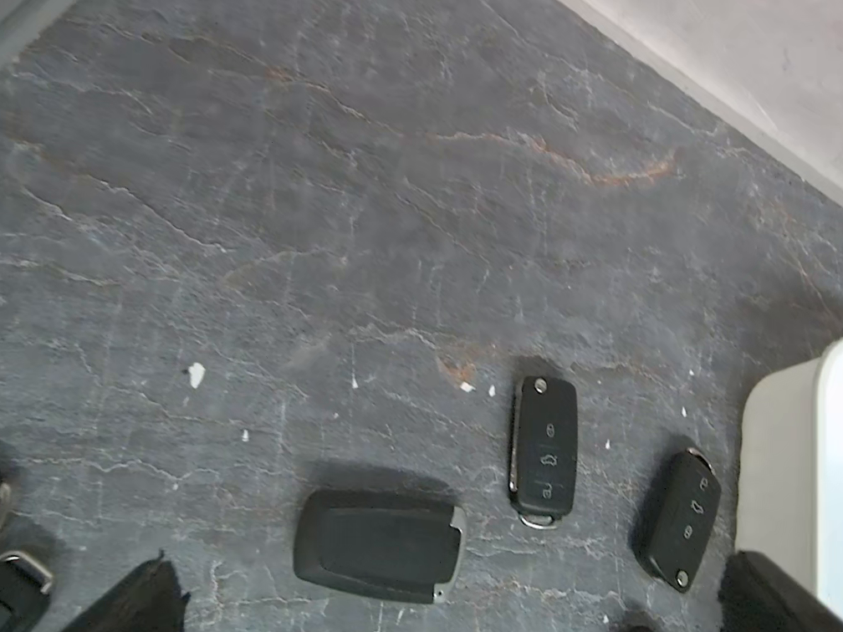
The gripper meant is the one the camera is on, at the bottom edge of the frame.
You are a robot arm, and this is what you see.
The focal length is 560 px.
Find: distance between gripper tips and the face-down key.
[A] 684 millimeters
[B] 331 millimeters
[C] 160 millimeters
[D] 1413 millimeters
C
